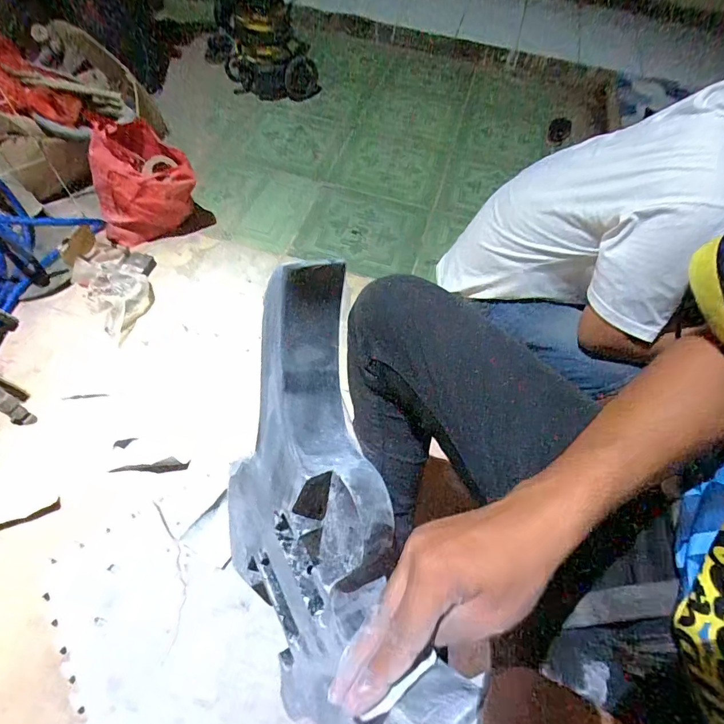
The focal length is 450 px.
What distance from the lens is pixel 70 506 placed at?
0.545 meters

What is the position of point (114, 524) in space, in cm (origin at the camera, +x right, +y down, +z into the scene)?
(-29.3, 19.2, 53.6)

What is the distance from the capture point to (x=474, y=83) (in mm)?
1721

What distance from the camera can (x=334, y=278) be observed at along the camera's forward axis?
26.6 cm

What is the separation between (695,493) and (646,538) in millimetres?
54

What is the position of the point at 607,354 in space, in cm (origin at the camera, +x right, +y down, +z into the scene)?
(41.3, -1.2, 76.2)

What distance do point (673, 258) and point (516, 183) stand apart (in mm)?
360

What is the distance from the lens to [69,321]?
116.6cm

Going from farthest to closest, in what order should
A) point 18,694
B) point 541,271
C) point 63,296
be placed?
1. point 63,296
2. point 541,271
3. point 18,694

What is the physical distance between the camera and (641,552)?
0.381 m

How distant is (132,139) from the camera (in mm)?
1234

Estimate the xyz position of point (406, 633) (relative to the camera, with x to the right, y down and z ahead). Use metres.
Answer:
(0.025, 0.156, 0.260)

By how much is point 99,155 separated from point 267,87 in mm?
995

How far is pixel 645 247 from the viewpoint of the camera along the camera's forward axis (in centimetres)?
65.9

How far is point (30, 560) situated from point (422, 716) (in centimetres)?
48.4

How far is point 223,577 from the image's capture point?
50.6cm

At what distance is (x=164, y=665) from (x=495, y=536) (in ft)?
1.301

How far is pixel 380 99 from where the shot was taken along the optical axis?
1750 millimetres

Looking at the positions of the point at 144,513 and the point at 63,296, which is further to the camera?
the point at 63,296

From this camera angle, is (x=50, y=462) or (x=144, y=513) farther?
(x=50, y=462)

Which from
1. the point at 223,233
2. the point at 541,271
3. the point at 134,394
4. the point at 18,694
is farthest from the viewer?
the point at 223,233

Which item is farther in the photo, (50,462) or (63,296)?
(63,296)

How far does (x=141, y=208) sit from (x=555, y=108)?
1.613 metres
